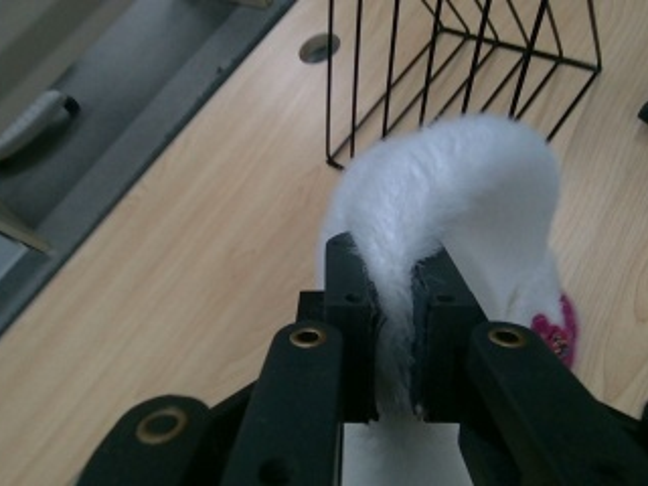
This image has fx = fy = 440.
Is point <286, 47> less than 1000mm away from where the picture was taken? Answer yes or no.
Yes.
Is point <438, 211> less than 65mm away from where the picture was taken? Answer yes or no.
No.
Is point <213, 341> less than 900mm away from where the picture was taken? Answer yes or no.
Yes.
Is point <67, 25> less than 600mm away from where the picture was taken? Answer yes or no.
No.
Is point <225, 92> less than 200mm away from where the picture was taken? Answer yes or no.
No.
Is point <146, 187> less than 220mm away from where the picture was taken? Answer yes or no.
No.
